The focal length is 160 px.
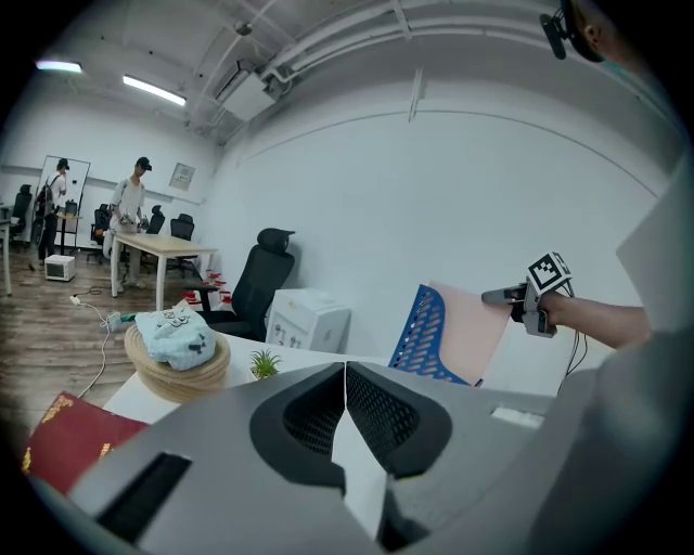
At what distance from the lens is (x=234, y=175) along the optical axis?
2.006m

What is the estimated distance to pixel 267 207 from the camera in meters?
1.398

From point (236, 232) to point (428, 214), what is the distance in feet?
6.503

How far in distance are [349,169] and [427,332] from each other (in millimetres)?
1046

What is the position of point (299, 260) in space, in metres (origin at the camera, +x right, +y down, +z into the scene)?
(-0.329, -0.121, 1.122)

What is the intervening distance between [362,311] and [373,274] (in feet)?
0.677

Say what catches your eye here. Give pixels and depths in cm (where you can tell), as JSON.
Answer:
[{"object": "holder", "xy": [424, 336], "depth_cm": 42.9}, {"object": "folder", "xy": [477, 332]}]

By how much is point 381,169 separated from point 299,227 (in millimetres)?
676

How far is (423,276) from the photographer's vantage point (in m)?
0.726

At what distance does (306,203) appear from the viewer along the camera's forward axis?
3.718ft

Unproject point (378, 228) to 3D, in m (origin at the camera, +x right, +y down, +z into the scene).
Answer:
(0.174, -0.268, 0.850)

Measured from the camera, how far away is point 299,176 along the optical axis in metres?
1.203

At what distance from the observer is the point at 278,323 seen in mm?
760

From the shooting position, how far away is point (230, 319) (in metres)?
1.049

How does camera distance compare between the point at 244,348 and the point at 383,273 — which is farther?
the point at 383,273

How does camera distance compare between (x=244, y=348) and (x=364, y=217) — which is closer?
(x=244, y=348)

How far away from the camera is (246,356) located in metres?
0.375

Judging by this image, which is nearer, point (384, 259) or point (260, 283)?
point (384, 259)
